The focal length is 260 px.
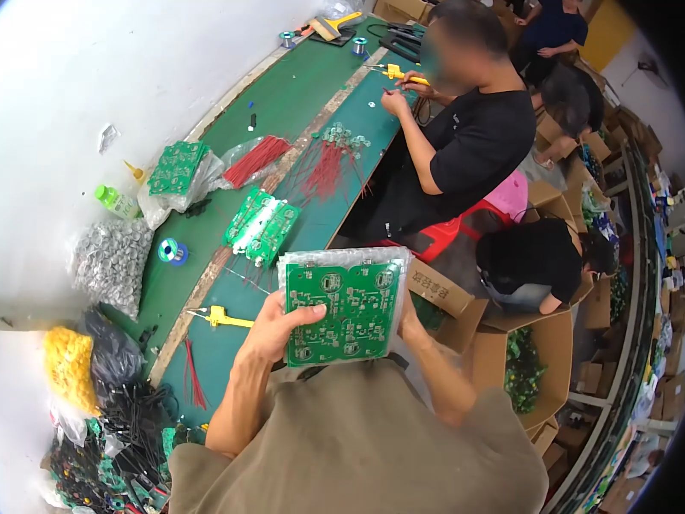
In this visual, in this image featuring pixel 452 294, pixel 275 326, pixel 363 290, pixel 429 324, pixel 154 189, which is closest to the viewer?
pixel 275 326

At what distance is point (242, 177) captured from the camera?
0.672 metres

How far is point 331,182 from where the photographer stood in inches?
27.66

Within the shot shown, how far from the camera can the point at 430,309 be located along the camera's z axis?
1368 mm

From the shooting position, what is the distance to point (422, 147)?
59.7cm

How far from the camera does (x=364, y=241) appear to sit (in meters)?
0.891

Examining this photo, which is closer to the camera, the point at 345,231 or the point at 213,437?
the point at 213,437

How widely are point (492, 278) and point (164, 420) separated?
1431mm

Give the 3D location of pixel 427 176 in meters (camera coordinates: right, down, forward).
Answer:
(0.210, -0.194, 0.593)

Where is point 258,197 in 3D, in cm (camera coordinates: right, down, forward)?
(-20.9, -15.2, 62.9)

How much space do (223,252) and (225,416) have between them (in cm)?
44.4

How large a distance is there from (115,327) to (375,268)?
764mm

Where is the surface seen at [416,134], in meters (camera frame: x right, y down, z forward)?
(0.200, -0.316, 0.612)

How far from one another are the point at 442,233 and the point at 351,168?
49.3cm

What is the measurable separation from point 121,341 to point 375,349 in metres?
0.702

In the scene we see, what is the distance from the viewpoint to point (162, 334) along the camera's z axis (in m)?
0.583

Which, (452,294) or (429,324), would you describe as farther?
(429,324)

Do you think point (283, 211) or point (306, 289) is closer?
point (306, 289)

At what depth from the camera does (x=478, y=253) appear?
1.206 metres

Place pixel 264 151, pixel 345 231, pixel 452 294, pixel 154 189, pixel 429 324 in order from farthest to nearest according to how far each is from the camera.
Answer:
pixel 429 324
pixel 452 294
pixel 345 231
pixel 264 151
pixel 154 189

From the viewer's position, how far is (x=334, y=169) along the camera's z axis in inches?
27.81

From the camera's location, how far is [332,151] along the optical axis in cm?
71.2

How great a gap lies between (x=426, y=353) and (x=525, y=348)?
1305 mm
